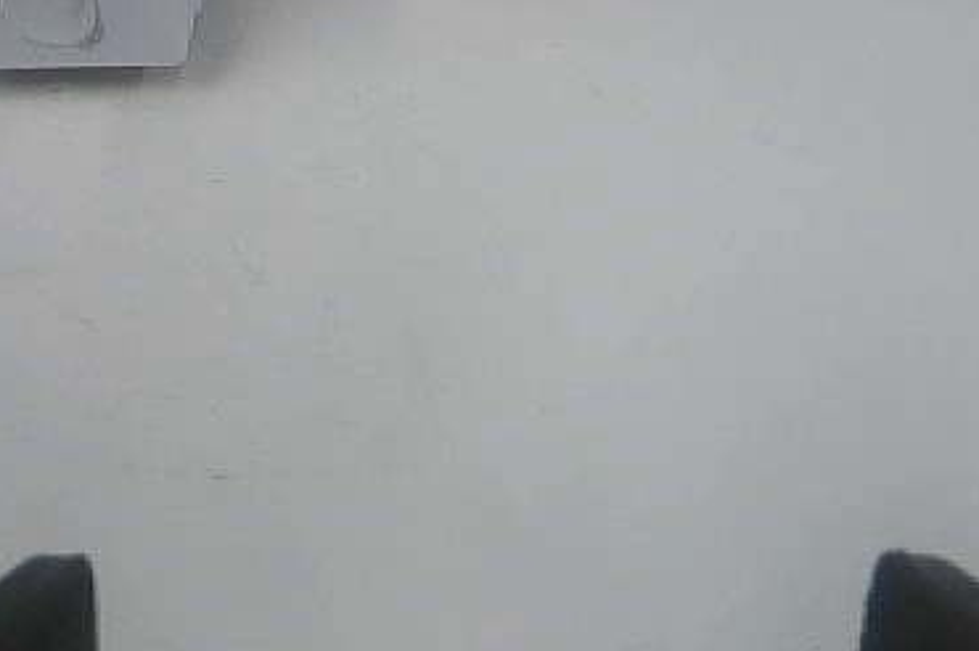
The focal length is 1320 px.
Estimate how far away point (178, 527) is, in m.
0.401
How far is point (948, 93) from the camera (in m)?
0.531
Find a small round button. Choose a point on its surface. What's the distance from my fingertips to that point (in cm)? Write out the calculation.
Where the fingertips would meet: pixel (483, 649), depth ≈ 12.0 cm
Small round button: pixel (48, 6), depth ≈ 48.8 cm
Forward = object depth - fingertip depth = 48.8 - 12.0 = 36.8 cm
Right of the fingertips ≈ -15.9 cm
Down from the fingertips ≈ -14.1 cm
Distance = √(forward² + right² + down²) = √(36.8² + (-15.9)² + (-14.1)²) = 42.5 cm
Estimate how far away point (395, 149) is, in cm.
50.7
